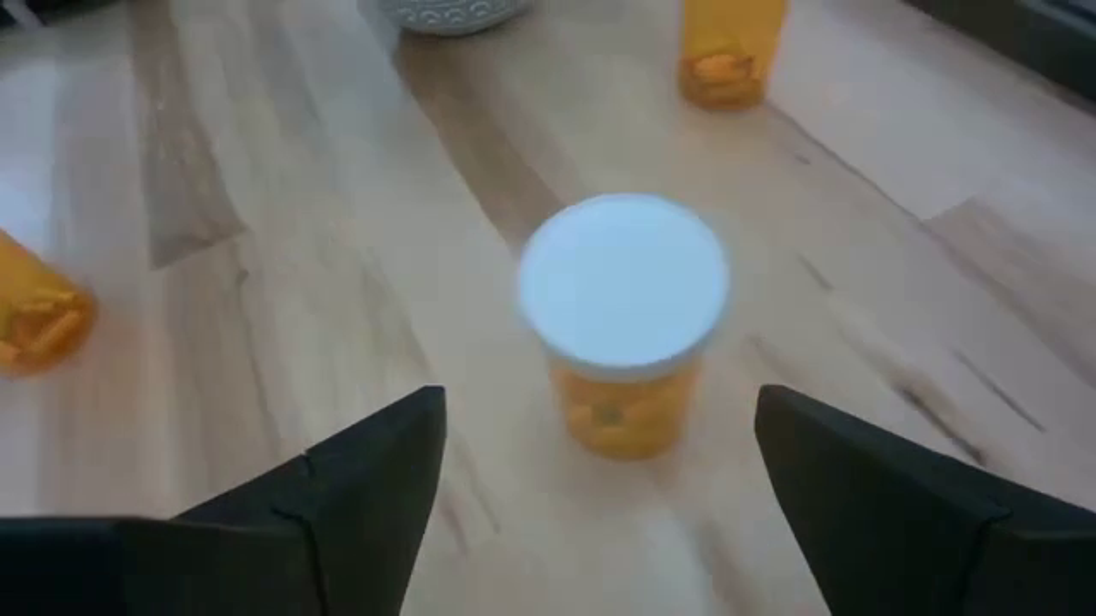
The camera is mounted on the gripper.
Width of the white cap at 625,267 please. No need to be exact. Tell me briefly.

Probably around 43mm.

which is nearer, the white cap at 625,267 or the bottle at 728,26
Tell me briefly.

The white cap is nearer the lens.

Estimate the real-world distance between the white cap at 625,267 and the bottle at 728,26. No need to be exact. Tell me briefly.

approx 147mm

